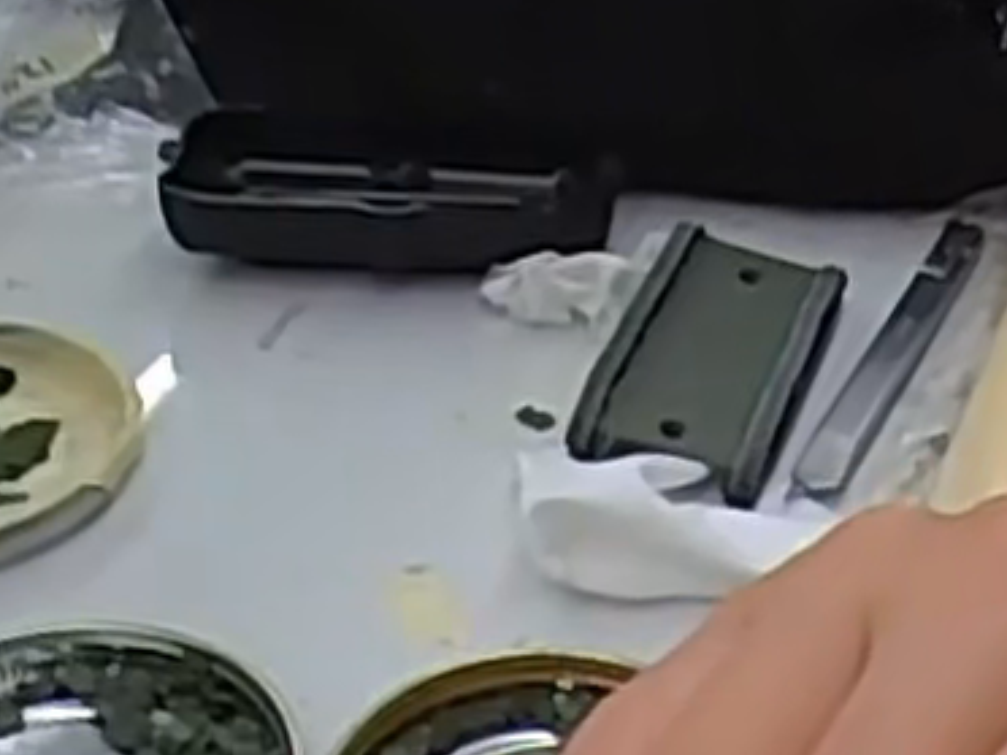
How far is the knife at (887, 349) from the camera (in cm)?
48.3
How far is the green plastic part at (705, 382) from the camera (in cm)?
45.2
